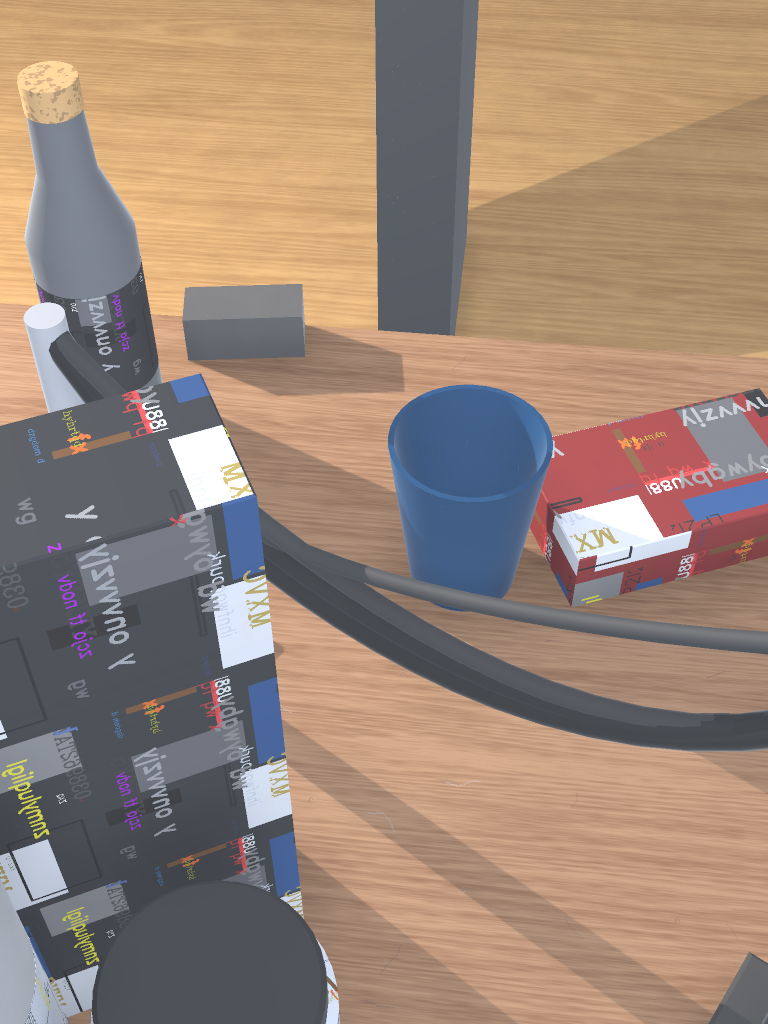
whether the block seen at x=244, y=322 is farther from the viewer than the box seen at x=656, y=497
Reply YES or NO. YES
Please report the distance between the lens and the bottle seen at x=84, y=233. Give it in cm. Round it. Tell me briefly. The bottle seen at x=84, y=233 sits 70 cm from the camera.
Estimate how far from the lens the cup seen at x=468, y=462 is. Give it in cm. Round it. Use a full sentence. The z-distance from the camera to the cup seen at x=468, y=462 is 73 cm.
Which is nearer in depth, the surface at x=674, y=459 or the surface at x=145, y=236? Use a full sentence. Comparing the surface at x=674, y=459 with the surface at x=145, y=236, the nearer to the camera is the surface at x=674, y=459.
